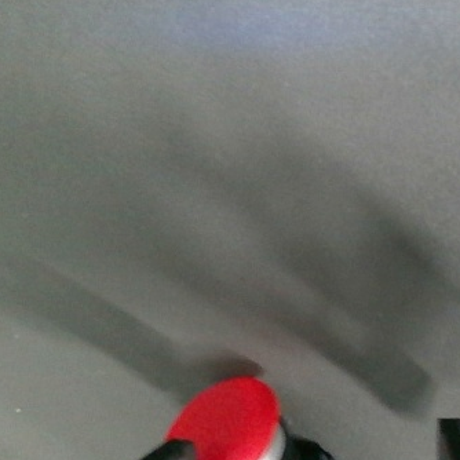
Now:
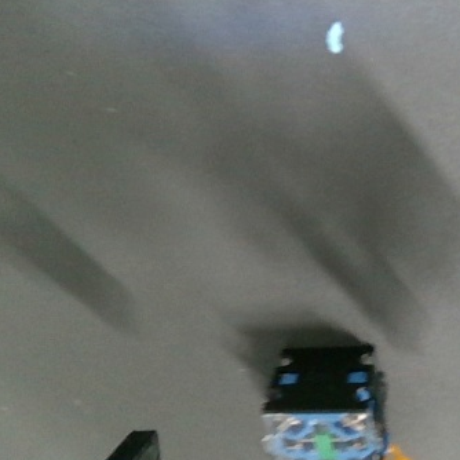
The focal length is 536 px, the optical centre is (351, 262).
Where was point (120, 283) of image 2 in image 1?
[330, 239]
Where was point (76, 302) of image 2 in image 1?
[275, 276]
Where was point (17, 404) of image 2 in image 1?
hidden
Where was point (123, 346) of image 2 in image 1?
[332, 327]
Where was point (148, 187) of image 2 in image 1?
[369, 92]
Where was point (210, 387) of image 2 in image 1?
[443, 368]
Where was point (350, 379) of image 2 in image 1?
out of view
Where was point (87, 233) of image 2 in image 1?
[289, 176]
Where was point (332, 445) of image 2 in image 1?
out of view
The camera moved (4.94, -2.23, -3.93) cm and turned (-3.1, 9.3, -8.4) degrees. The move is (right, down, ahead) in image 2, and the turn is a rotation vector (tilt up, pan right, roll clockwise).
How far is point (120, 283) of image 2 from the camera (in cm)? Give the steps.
Match in image 1: (330, 239)
Lens distortion: small
Without the rotation = (330, 239) rotated by (3.1, -9.3, 8.4) degrees = (247, 200)
Parallax in x = 247 - 120 = 127 px
Pixels from centre = 247 - 351 = -104 px
Depth = (focal length * move right - pixels from centre * move ahead) / parallax = (536 * 4.94 - (-104) * (-3.93)) / 127 = (2647.84 - 408.72) / 127 = 2239.12 / 127 = 17.6 cm
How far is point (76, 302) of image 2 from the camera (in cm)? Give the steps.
Match in image 1: (275, 276)
Lens distortion: small
Without the rotation = (275, 276) rotated by (3.1, -9.3, 8.4) degrees = (184, 229)
Parallax in x = 184 - 76 = 108 px
Pixels from centre = 184 - 351 = -167 px
Depth = (focal length * move right - pixels from centre * move ahead) / parallax = (536 * 4.94 - (-167) * (-3.93)) / 108 = (2647.84 - 656.31) / 108 = 1991.53 / 108 = 18.4 cm
